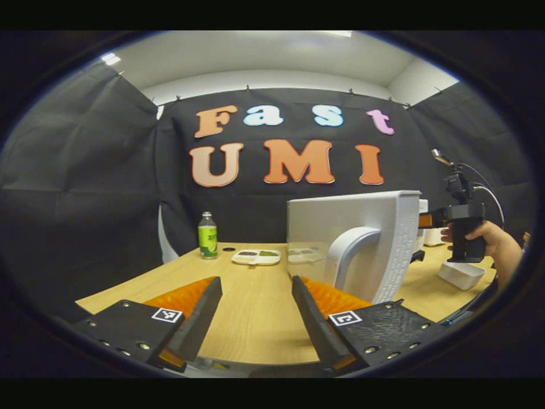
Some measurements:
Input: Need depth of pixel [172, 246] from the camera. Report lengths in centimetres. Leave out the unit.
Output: 95.8
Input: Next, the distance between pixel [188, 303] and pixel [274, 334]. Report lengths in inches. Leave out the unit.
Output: 8.6
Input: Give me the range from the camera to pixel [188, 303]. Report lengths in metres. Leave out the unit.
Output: 0.090
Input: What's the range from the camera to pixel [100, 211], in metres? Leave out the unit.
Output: 0.526
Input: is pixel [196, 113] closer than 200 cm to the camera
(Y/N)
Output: Y
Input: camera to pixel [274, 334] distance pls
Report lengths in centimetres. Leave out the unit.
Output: 22.0
